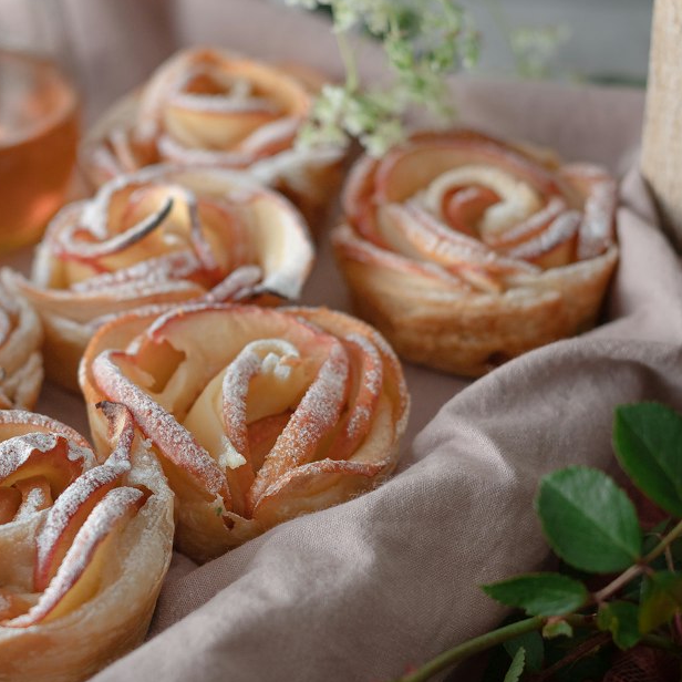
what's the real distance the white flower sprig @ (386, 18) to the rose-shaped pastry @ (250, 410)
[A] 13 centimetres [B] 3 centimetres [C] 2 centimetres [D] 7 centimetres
[A] 13 centimetres
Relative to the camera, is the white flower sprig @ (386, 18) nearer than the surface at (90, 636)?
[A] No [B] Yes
[A] No
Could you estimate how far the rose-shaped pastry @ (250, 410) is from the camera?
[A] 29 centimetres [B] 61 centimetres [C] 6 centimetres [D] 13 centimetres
[B] 61 centimetres
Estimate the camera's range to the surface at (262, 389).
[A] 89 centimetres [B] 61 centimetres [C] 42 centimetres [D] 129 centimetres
[B] 61 centimetres
